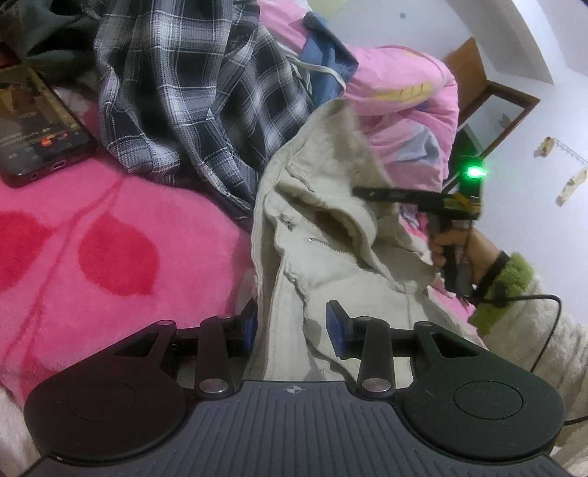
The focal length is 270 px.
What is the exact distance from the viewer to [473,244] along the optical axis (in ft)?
1.011

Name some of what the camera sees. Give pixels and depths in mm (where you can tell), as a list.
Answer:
- white drawstring [329,70]: 389 mm
- lit phone [36,121]
- pink bed blanket [110,239]: 121 mm
- black-and-white plaid shirt [191,91]: 177 mm

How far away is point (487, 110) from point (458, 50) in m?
0.940

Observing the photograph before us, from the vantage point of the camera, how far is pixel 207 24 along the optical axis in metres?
0.157

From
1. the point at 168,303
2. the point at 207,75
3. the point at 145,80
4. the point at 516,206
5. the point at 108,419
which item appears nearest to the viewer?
the point at 108,419

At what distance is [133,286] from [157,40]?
0.548 ft

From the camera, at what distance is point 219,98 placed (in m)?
0.212

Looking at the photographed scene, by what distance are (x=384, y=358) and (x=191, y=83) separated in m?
0.216

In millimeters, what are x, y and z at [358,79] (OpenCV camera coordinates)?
(116, -303, 440)

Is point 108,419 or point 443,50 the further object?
point 443,50

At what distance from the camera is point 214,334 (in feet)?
0.289

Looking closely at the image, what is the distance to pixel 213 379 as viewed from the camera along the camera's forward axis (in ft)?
0.213

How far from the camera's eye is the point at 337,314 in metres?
0.117

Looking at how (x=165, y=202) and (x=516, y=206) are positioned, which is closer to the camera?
(x=165, y=202)

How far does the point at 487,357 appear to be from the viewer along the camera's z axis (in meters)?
0.064

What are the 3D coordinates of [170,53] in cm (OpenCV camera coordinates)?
(-9.1, -13.6, 14.8)

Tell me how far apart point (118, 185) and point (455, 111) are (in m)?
1.012

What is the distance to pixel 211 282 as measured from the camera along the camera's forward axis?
15.5cm
